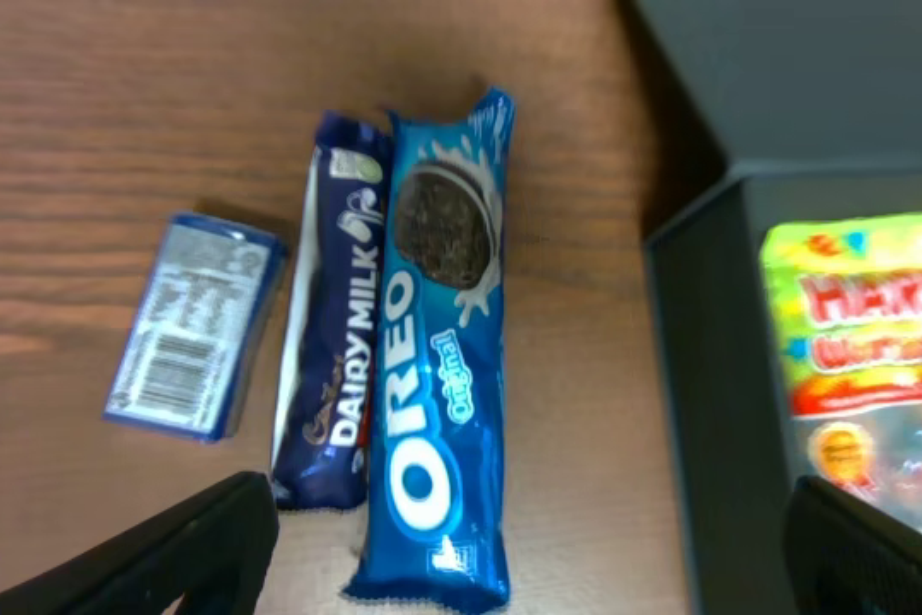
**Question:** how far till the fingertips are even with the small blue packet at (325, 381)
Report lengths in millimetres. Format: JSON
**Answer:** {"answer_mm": 95}

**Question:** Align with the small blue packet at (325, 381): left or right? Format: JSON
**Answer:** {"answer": "left"}

